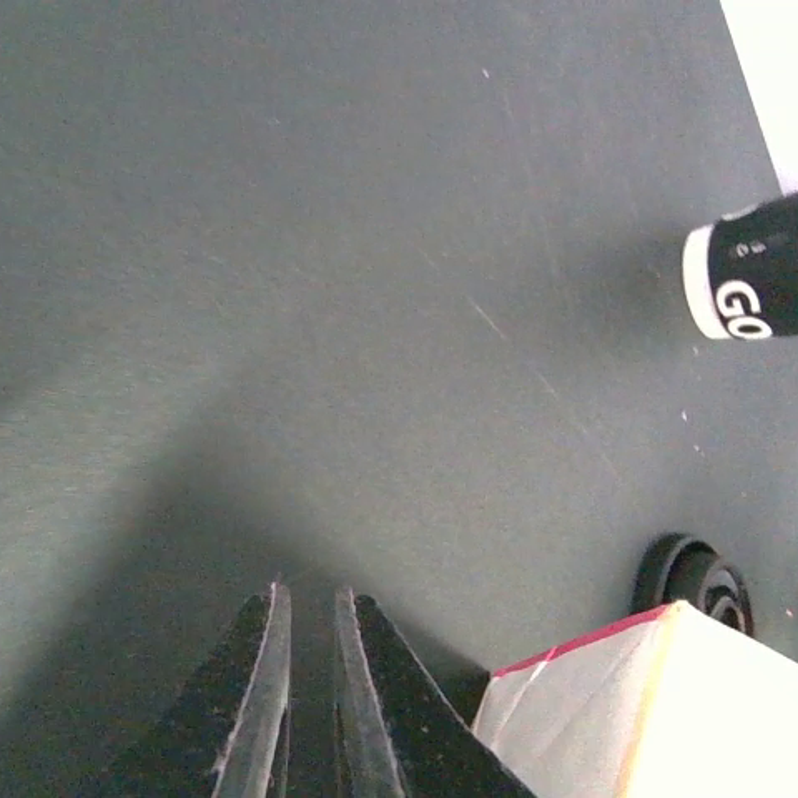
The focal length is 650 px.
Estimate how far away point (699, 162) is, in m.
0.373
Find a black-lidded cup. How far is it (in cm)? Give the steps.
Location: (760, 266)
Edge pixels: (761, 205), (761, 338)
Span in pixels = 338 - 205 = 133 px
Physical span ≈ 6.7 cm
Distance = focal length · physical span / span in pixels = 650 · 6.7 / 133 = 32.7 cm
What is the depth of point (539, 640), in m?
0.237
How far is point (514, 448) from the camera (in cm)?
23.7
